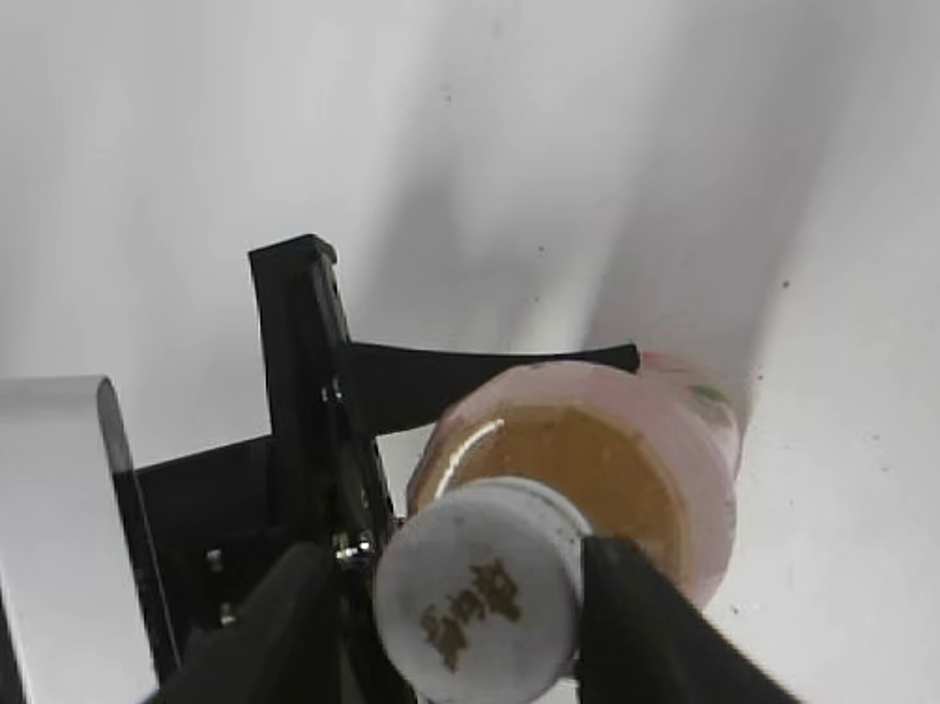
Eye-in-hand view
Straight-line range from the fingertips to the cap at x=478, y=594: 0.4 centimetres.
